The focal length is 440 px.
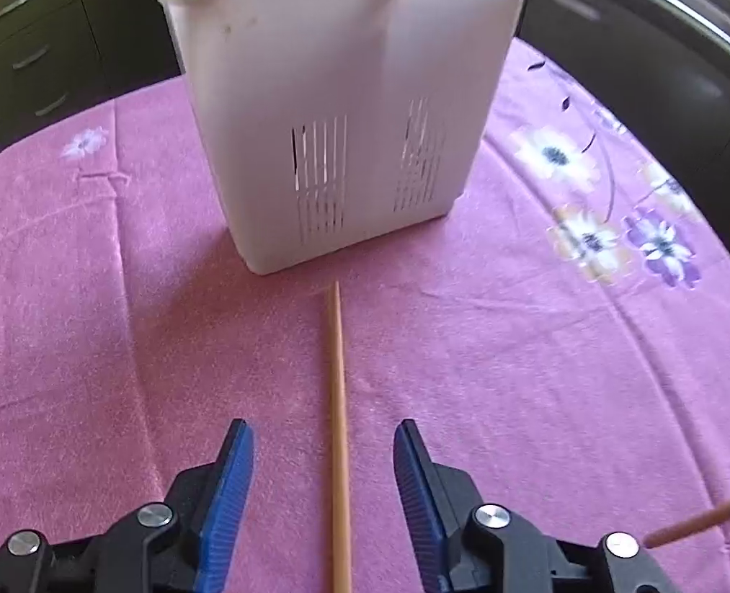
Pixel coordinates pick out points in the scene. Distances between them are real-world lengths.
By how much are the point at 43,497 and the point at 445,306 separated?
233 millimetres

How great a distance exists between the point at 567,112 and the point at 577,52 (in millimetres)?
392

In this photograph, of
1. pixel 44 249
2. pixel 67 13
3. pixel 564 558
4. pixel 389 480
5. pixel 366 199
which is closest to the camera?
pixel 564 558

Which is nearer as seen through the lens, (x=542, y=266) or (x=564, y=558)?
(x=564, y=558)

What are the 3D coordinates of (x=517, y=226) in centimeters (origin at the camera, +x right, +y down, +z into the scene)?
(9.6, -4.5, 26.7)

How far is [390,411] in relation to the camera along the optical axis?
0.20 meters

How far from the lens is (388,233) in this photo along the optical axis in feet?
0.84

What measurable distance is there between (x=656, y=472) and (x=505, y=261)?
0.15 meters

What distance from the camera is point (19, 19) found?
0.87 metres

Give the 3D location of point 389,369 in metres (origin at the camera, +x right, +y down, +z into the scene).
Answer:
(0.012, 0.035, 0.212)

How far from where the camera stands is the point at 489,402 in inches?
8.13

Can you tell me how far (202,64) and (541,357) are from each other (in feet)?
0.67

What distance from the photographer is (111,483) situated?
17.0cm

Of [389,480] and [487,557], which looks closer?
[487,557]

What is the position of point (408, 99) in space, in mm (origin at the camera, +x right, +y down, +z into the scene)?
(19, -81, 170)

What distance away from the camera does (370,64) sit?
0.481 ft

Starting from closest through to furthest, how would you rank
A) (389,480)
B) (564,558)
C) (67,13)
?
1. (564,558)
2. (389,480)
3. (67,13)

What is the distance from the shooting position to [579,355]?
22.3cm

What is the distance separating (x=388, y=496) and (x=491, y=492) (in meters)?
0.05

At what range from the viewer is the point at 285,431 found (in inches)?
7.59

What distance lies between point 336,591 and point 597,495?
0.13 m

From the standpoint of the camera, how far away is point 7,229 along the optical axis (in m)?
0.25
